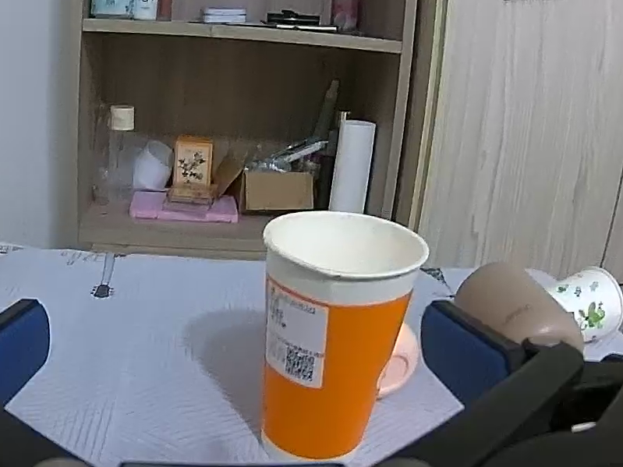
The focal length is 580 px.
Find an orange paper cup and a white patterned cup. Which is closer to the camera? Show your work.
Orange paper cup: pixel (331, 355), depth: about 26.3 cm
White patterned cup: pixel (592, 295), depth: about 41.4 cm
Depths: 26.3 < 41.4
Closer to the camera: orange paper cup
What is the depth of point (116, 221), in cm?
90.6
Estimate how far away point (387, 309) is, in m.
0.261
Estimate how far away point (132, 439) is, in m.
0.306
